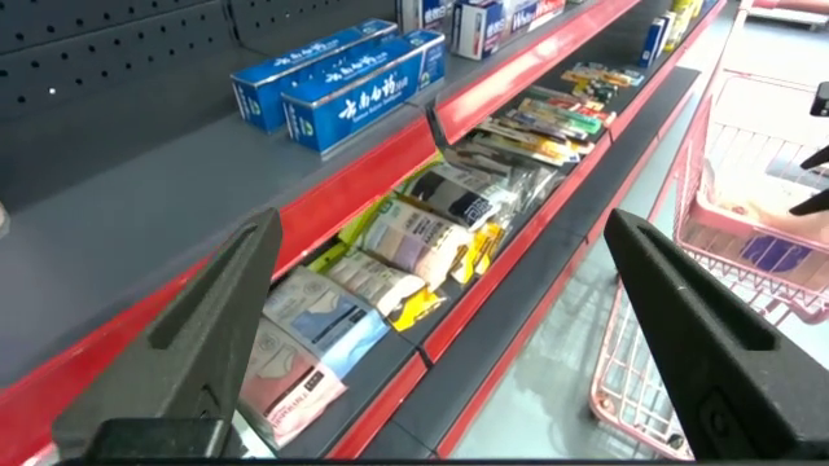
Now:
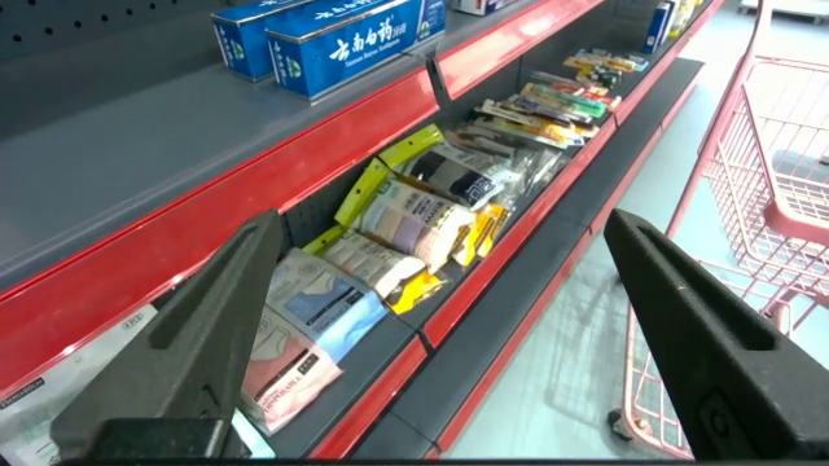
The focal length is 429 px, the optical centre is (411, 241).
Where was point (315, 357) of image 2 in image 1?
[320, 375]
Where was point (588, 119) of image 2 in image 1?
[584, 135]
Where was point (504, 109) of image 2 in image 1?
[502, 126]
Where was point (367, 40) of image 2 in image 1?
[372, 97]
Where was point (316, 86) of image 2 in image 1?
[327, 141]
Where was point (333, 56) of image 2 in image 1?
[342, 115]
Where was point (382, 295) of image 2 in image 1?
[384, 313]
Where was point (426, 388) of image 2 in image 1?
[426, 398]
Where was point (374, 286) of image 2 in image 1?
[377, 304]
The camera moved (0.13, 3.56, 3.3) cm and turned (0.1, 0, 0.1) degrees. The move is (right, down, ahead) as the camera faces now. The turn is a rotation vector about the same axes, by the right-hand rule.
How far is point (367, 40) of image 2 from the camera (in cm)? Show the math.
Match in image 1: (372, 97)
Lens distortion: small
Without the rotation = (372, 97) rotated by (-0.1, 0, -0.1) degrees = (372, 98)
Disparity in y = 98 - 40 = 58 px
Pixels from centre = 98 - 241 = -143 px
Depth = (focal length * move down - pixels from centre * move ahead) / disparity = (429 * 3.56 - (-143) * 3.3) / 58 = (1527.24 - (-471.9)) / 58 = 1999.14 / 58 = 34.5 cm
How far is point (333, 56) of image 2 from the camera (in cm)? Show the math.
Match in image 1: (342, 115)
Lens distortion: small
Without the rotation = (342, 115) rotated by (-0.1, 0, -0.1) degrees = (342, 116)
Disparity in y = 116 - 56 = 60 px
Pixels from centre = 116 - 241 = -125 px
Depth = (focal length * move down - pixels from centre * move ahead) / disparity = (429 * 3.56 - (-125) * 3.3) / 60 = (1527.24 - (-412.5)) / 60 = 1939.74 / 60 = 32.3 cm
